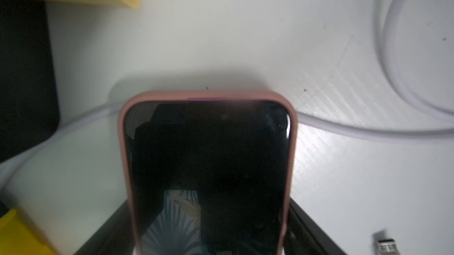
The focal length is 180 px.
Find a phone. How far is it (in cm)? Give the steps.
Location: (207, 145)
Opposite edges: (124, 175), (291, 175)
Size in pixels = 291 - 124 = 167 px
Real size: about 7.1 cm
Depth = focal length * real size / size in pixels = 180 * 7.1 / 167 = 7.7 cm
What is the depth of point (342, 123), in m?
0.085
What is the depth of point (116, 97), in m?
0.084
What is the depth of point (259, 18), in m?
0.076
